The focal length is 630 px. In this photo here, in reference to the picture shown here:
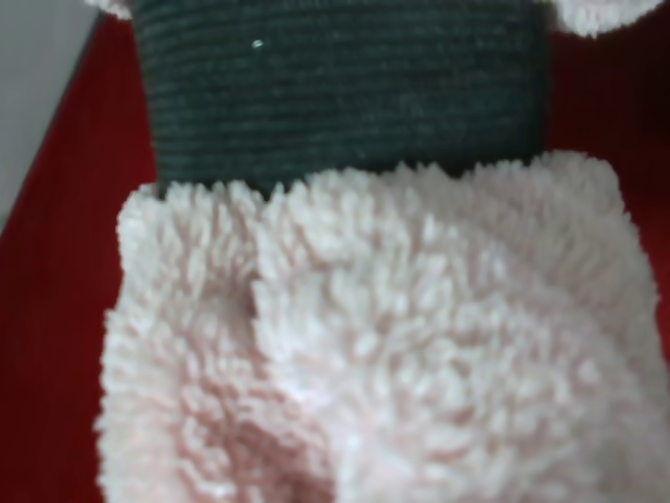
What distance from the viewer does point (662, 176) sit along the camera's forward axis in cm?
30.0

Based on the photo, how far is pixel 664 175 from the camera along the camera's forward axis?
0.300 m

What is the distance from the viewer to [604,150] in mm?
306

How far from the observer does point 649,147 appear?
0.991 ft

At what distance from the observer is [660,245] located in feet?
0.984

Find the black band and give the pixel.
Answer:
(345, 94)

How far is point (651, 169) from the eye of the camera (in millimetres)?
301

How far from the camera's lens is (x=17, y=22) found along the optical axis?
383 mm
